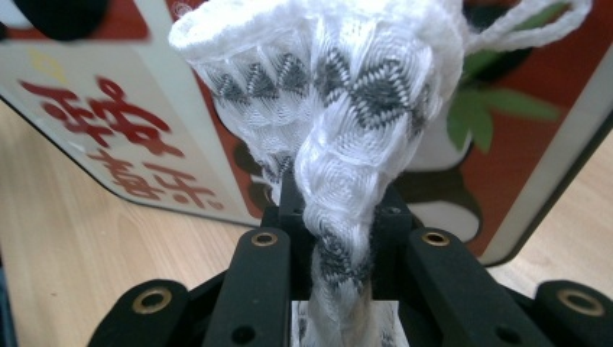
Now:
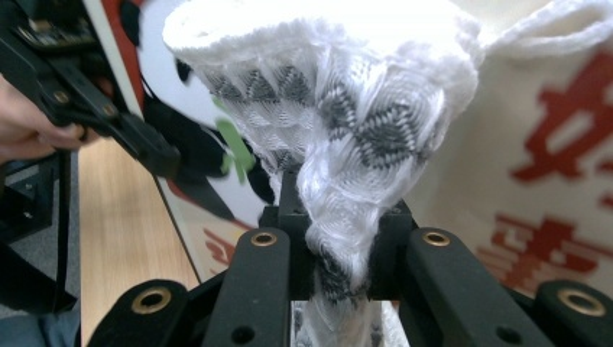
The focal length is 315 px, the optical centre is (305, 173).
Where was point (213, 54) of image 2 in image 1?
moved
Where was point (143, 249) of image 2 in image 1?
[55, 178]
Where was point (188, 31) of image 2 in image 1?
moved
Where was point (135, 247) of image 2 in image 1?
[46, 180]
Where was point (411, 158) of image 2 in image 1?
moved
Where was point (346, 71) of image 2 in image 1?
moved
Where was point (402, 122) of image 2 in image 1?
moved
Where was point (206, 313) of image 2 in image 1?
on the gripper
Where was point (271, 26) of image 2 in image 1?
moved
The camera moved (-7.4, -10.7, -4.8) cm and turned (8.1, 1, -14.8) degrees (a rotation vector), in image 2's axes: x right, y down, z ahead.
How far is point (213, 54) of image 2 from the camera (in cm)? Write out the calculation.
Same point in image 1: it moved, so can't triangulate
Estimated depth: about 7.3 cm
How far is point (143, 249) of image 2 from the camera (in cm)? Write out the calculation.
Same point in image 1: (55, 178)
Lens distortion: small
Without the rotation = (55, 178) rotated by (-8.1, -1, 14.8) degrees = (48, 157)
Parallax in x = 48 - 143 = -95 px
Pixels from centre = 48 - 305 = -257 px
Depth = (focal length * move right - pixels from centre * move ahead) / parallax = (315 * (-7.4) - (-257) * (-4.8)) / (-95) = (-2331 - 1233.6) / (-95) = -3564.6 / (-95) = 37.5 cm
